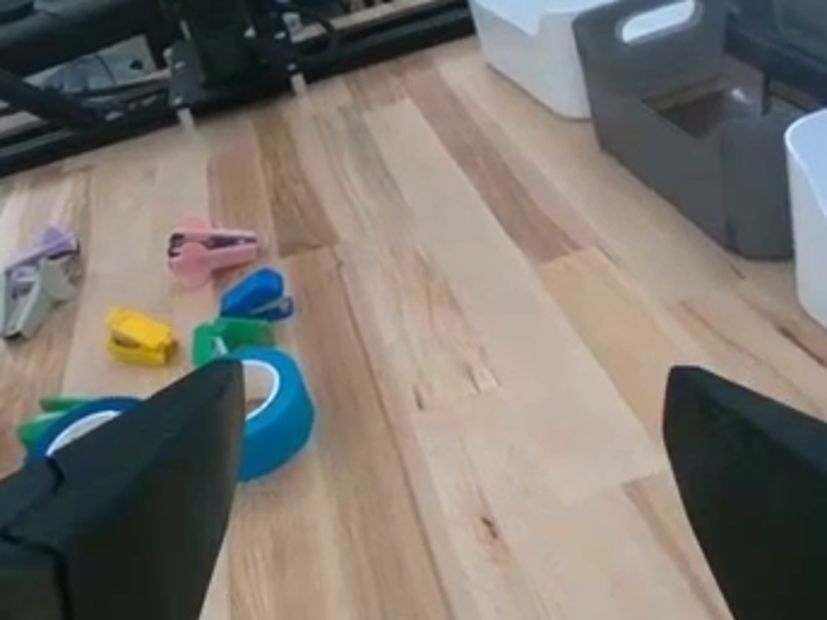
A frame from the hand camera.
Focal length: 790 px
Q: To focus on the blue tape roll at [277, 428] instead of the pink staple remover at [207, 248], should a photographer set the lens farther or nearer?
A: Nearer
Q: If a second camera were placed far out along the first camera's view direction, facing back at it, which object would it see as more distant, the blue tape roll or the pink staple remover?
A: The blue tape roll
Q: If the left and right halves of the photo were swapped, would the pink staple remover end up in the left half?
A: No
Q: If the gripper's shell got scuffed by the pink staple remover, which side, left or right in the camera's view, would the scuff least likely be on?
A: Right
